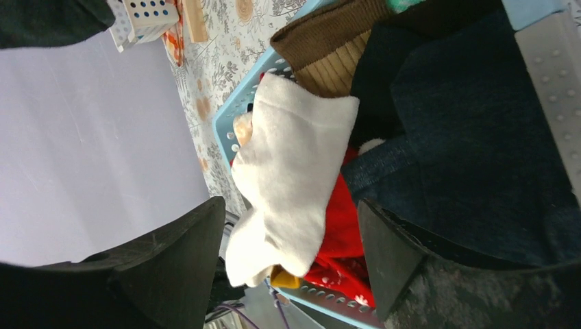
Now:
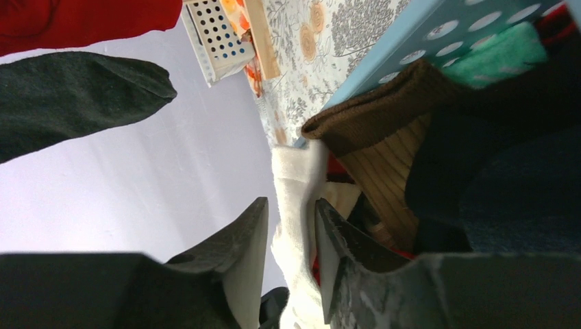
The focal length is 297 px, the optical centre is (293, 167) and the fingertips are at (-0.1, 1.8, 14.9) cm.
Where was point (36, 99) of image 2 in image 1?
out of view
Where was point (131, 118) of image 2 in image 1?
[56, 39]
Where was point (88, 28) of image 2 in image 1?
out of view
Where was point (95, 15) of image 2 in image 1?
out of view
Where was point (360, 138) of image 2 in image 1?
[317, 48]
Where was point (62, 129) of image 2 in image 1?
out of view
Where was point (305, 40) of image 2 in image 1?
[241, 2]
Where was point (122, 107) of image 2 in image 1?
[50, 23]
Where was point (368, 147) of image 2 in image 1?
[323, 58]
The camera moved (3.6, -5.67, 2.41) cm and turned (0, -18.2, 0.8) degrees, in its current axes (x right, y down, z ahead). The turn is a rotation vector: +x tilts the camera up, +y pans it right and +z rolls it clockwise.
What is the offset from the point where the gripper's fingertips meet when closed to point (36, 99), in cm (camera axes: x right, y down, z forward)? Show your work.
Match in image 1: out of view, so can't triangulate
Depth by eye ≈ 21.5 cm
Right of the camera ≈ -18.8 cm
Down from the camera ≈ -5.1 cm
Offset = (right, down, depth) - fingertips = (-18.8, -5.1, 21.5) - (-0.1, 1.8, 14.9) = (-18.7, -6.9, 6.6) cm
Between the fingers? no
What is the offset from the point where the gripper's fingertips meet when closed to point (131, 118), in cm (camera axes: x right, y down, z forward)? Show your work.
Match in image 1: (56, 39)
Lens distortion: small
Without the rotation = (56, 39) rotated by (0, 18.2, -0.8) degrees = (181, 63)
Disparity in y = 63 - 118 = -55 px
Pixels from centre = 63 - 167 = -104 px
Depth = (focal length * move down - pixels from centre * move ahead) / disparity = (297 * (-5.67) - (-104) * 2.41) / (-55) = (-1683.99 - (-250.64)) / (-55) = -1433.35 / (-55) = 26.1 cm
Right of the camera ≈ -14.4 cm
Down from the camera ≈ -4.4 cm
Offset = (right, down, depth) - fingertips = (-14.4, -4.4, 26.1) - (-0.1, 1.8, 14.9) = (-14.3, -6.2, 11.2) cm
Between the fingers? no
